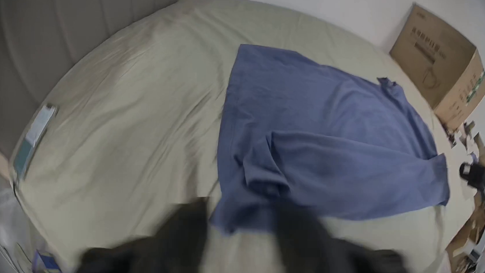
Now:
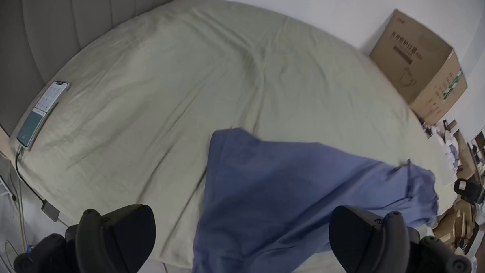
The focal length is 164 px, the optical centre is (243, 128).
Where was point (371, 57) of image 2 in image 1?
[391, 55]
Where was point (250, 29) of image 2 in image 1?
[257, 30]
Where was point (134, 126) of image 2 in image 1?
[114, 164]
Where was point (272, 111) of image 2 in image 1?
hidden
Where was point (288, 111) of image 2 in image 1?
hidden
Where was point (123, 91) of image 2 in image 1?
[106, 118]
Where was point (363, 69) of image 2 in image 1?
[384, 71]
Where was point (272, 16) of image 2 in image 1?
[283, 12]
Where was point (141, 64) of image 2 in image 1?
[127, 83]
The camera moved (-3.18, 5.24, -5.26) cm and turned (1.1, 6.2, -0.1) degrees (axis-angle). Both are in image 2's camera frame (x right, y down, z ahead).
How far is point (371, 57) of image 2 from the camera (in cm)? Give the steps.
In image 1: (391, 55)
Lens distortion: too large to triangulate
Depth ≈ 100.6 cm
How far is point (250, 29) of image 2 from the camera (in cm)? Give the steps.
In image 1: (257, 30)
Lens distortion: too large to triangulate
Depth ≈ 51.6 cm
